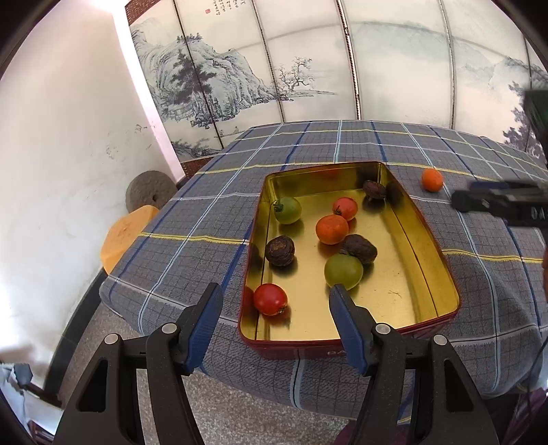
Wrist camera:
Q1. In this photo, does the spot at pixel [234, 128] lie less than 600 mm from the point the shot was taken from? (yes/no)
A1. No

Q2. ok so the spot at pixel [389, 284] and the tin near [442, 264], which one is further away from the camera in this shot
A2. spot at pixel [389, 284]

Q3. Estimate the distance from the camera to the spot at pixel [280, 227]. (Unit: mm)
A3. 283

Q4. Report the depth value at the spot at pixel [350, 303]. (Unit: mm)
A4. 92

Q5. What is the distance between the spot at pixel [350, 303] and the tin near [442, 264], measured point to point? (Unit: mm)
A5. 119

